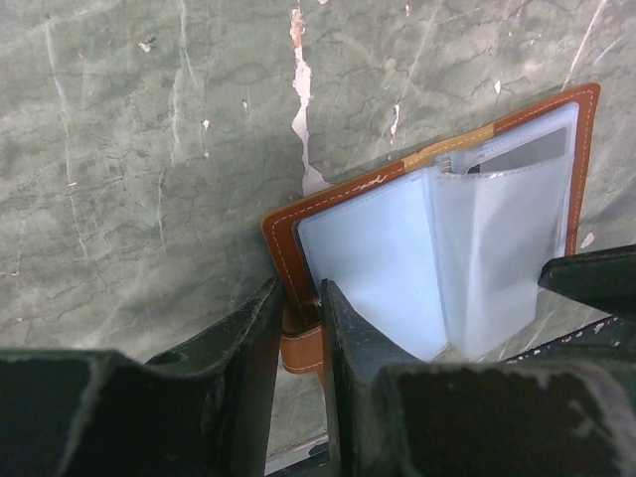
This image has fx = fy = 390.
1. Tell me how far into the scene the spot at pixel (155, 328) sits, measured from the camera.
Maybe 5.5 inches.
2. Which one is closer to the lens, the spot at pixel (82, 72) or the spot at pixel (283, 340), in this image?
That would be the spot at pixel (82, 72).
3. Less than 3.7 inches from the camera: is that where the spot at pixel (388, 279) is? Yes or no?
no
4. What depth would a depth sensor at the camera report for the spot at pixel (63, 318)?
Estimated at 4.9 inches.
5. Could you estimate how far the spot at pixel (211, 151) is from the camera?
It's roughly 4.8 inches from the lens.
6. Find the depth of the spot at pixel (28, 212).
Around 4.3 inches.
